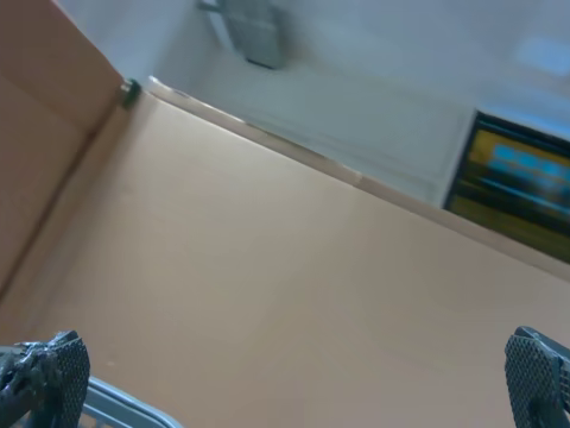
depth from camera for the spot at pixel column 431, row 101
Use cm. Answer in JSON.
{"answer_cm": 270.8}

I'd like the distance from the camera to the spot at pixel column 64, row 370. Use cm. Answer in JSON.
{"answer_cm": 8.0}

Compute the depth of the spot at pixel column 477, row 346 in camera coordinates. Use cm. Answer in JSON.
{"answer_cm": 71.8}

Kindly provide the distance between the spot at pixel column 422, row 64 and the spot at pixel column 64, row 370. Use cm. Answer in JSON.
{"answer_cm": 284.4}

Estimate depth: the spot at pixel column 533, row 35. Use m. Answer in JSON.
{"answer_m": 1.978}

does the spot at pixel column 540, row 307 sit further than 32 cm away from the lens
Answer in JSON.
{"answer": true}

